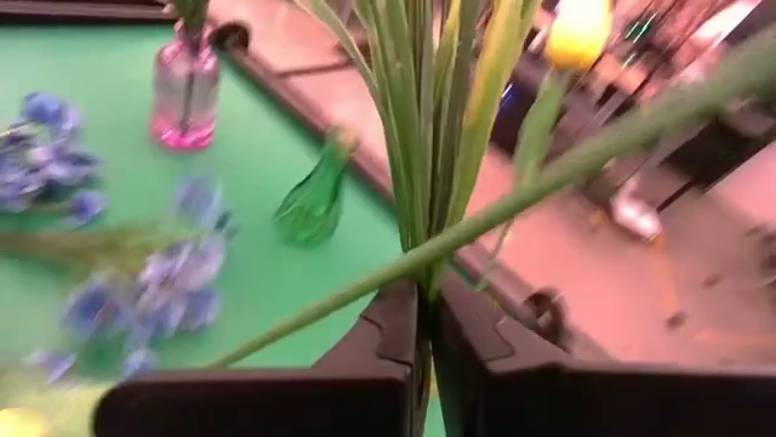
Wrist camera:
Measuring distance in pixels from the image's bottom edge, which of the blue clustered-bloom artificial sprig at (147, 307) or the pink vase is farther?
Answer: The pink vase.
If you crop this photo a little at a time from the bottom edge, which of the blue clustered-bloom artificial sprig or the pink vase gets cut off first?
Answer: The blue clustered-bloom artificial sprig.
